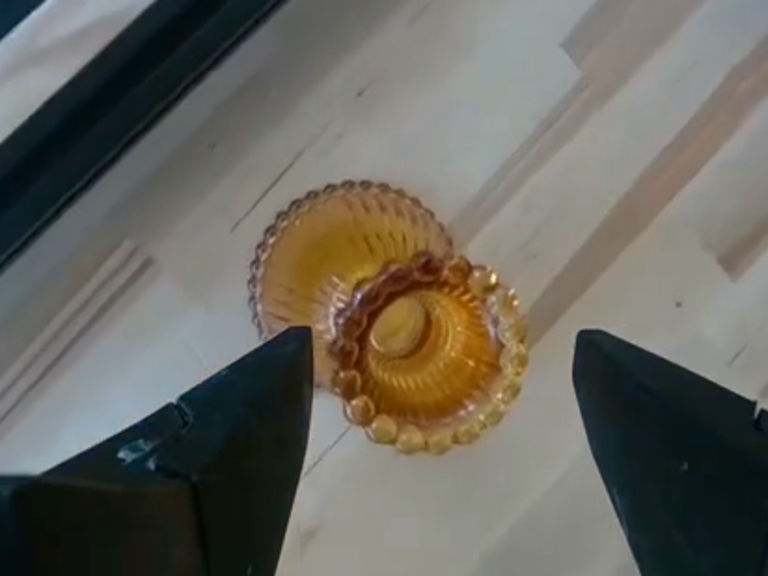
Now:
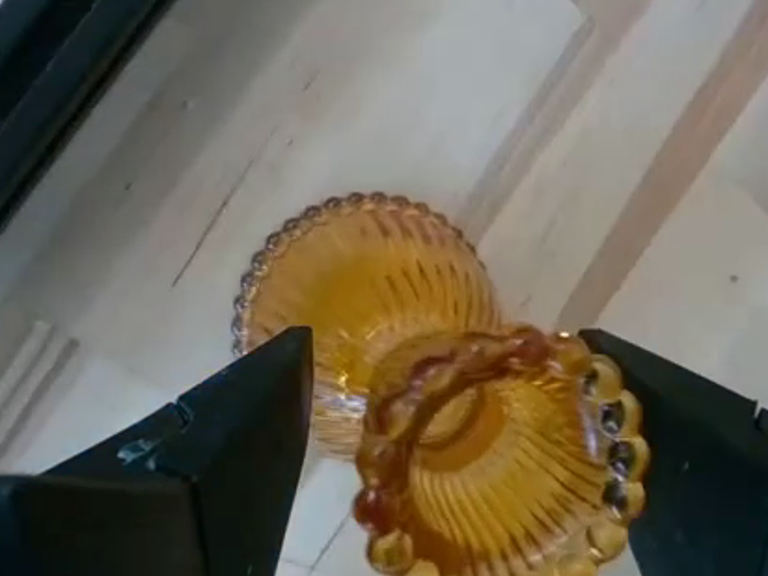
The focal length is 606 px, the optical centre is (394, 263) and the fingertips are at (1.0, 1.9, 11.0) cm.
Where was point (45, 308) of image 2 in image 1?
[134, 231]
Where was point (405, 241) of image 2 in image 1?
[396, 218]
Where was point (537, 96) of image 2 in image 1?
[535, 131]
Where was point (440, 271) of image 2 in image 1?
[418, 244]
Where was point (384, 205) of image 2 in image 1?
[387, 193]
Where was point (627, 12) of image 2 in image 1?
[618, 76]
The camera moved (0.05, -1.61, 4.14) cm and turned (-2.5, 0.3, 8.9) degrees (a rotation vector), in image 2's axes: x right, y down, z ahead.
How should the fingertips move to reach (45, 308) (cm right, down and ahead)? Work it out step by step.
Match in image 1: (134, 231)
Lens distortion: small
Corrected for the turn = (134, 231) rotated by (2.5, -0.3, -8.9) degrees = (126, 246)
Parallax in x = 126 − 45 = 81 px
Pixels from centre = 126 − 394 = -268 px
Depth = (focal length × move right − pixels from centre × move ahead) ÷ parallax = (606 × 0.05 − (-268) × 4.14) ÷ 81 = (30.3 − (-1109.52)) ÷ 81 = 1139.82 ÷ 81 = 14.1 cm
Right of the camera = (x − centre x) × depth ÷ focal length = (45 − 394) × 14.1 ÷ 606 = -8.1 cm
Down from the camera = (y − centre y) × depth ÷ focal length = (308 − 263) × 14.1 ÷ 606 = 1.0 cm
From the fingertips = (right, down, depth) − fingertips = (-8.1, 1.0, 14.1) − (1.0, 1.9, 11.0) = (-9.1, -0.9, 3.1) cm
Between the fingers? no
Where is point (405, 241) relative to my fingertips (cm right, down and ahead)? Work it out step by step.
Match in image 1: (396, 218)
Lens distortion: small
Corrected for the turn = (396, 218) rotated by (2.5, -0.3, -8.9) degrees = (384, 192)
Parallax in y = 192 − 241 = -49 px
Pixels from centre = 192 − 263 = -71 px
Depth = (focal length × move down − pixels from centre × move ahead) ÷ parallax = (606 × (-1.61) − (-71) × 4.14) ÷ (-49) = (-975.66 − (-293.94)) ÷ (-49) = -681.72 ÷ (-49) = 13.9 cm
Right of the camera = (x − centre x) × depth ÷ focal length = (405 − 394) × 13.9 ÷ 606 = 0.3 cm
Down from the camera = (y − centre y) × depth ÷ focal length = (241 − 263) × 13.9 ÷ 606 = -0.5 cm
From the fingertips = (right, down, depth) − fingertips = (0.3, -0.5, 13.9) − (1.0, 1.9, 11.0) = (-0.7, -2.4, 2.9) cm
Between the fingers? no
